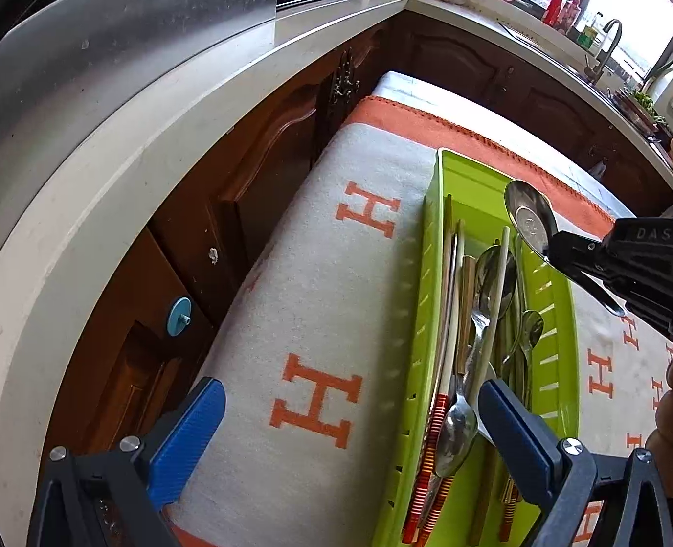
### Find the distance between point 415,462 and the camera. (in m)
0.113 m.

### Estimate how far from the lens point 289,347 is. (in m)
0.174 m.

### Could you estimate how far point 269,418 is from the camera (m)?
0.151 m.

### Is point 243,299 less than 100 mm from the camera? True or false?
False.

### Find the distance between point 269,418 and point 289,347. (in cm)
4.4 cm.

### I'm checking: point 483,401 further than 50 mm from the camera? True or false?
True.

